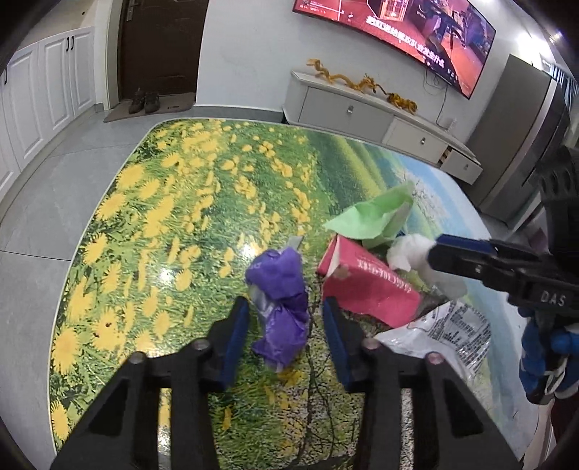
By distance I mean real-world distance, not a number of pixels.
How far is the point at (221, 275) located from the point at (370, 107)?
53in

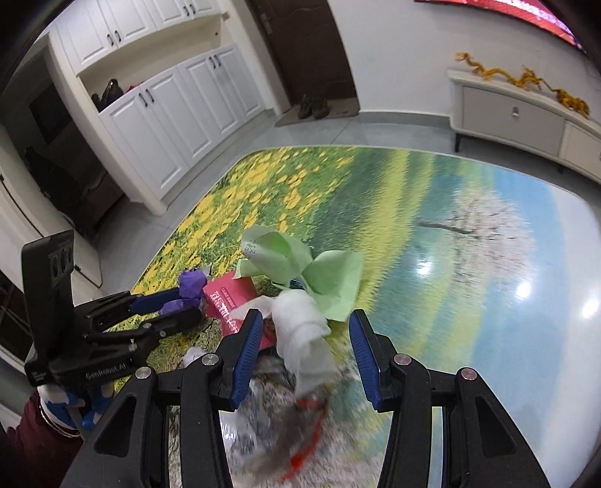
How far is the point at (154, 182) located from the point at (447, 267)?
70in

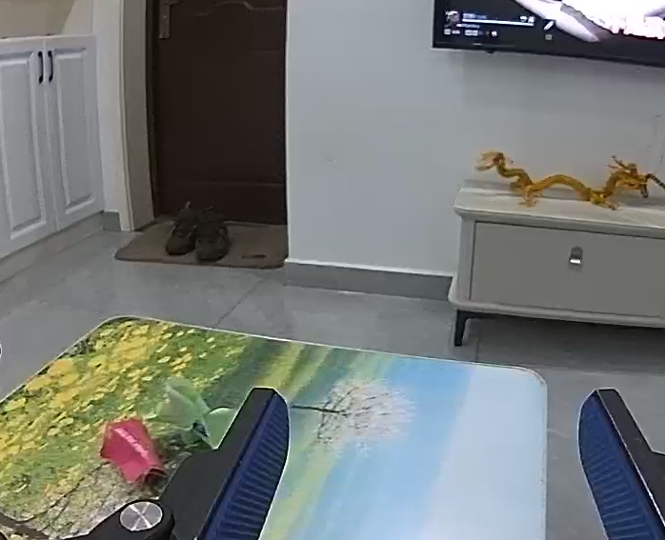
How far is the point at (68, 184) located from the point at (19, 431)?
86in

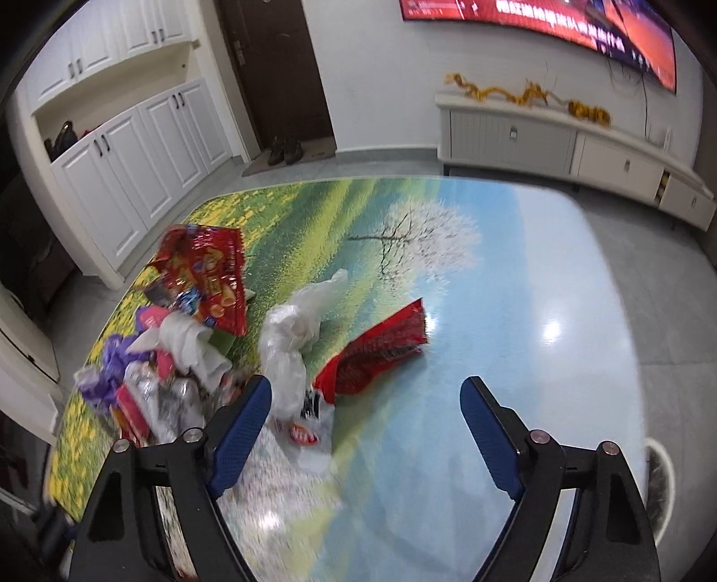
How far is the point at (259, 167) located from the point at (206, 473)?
87in

